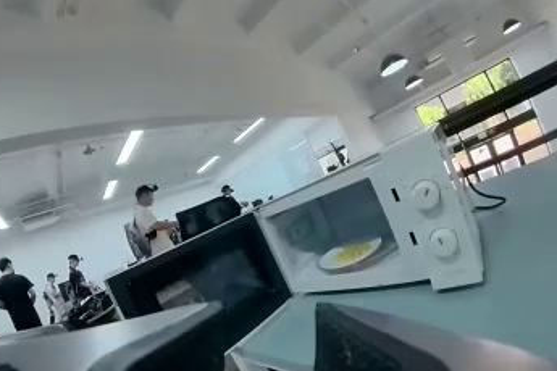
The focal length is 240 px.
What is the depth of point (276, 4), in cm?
307.9
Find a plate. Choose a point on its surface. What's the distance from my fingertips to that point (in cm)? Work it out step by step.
Where the fingertips would meet: at (248, 296), depth ≈ 10.7 cm
Plate: at (341, 258), depth ≈ 53.7 cm
Forward = object depth - fingertip depth = 53.7 - 10.7 = 43.0 cm
Right of the fingertips ≈ 18.8 cm
Down from the fingertips ≈ 12.6 cm
Total distance = sqrt(forward^2 + right^2 + down^2) = sqrt(43.0^2 + 18.8^2 + 12.6^2) = 48.6 cm
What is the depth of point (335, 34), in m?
4.091
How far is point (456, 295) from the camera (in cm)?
30.3
